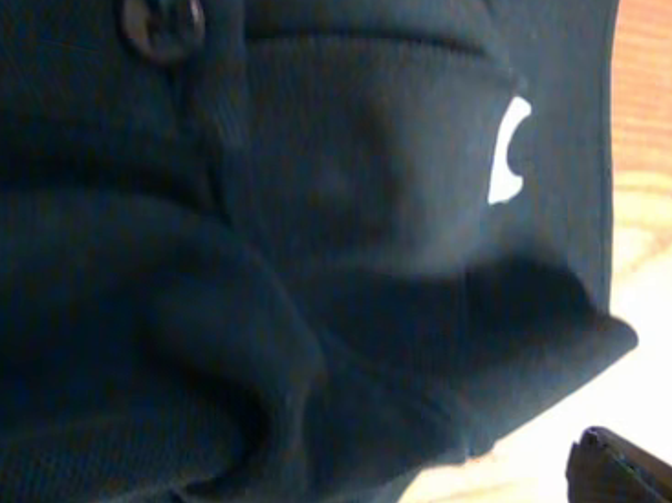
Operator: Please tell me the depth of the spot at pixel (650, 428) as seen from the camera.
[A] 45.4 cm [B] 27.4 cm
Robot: B
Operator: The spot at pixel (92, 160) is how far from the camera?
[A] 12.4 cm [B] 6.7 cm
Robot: A
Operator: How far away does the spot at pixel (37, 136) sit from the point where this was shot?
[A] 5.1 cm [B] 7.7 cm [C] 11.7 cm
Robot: C
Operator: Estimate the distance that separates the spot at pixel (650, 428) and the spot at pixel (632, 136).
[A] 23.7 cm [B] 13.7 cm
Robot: B
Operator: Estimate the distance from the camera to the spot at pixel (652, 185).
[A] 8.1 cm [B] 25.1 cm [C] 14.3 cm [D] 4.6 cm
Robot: B
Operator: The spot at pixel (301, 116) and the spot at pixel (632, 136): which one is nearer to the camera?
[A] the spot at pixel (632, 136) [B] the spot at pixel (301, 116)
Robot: B
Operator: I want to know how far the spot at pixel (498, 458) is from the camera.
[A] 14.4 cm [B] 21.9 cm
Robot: B
